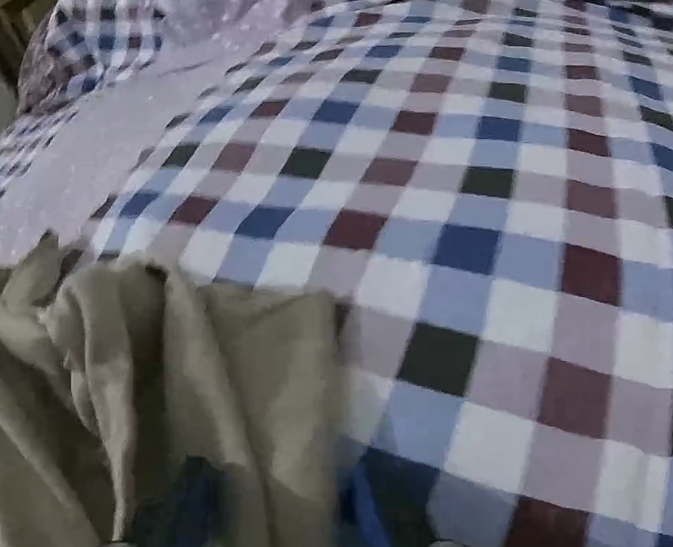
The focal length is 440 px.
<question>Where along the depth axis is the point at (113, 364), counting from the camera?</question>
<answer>About 5.2 inches.</answer>
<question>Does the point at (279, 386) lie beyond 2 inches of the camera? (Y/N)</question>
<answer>Y.</answer>
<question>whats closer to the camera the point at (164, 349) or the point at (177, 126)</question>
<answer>The point at (164, 349).</answer>
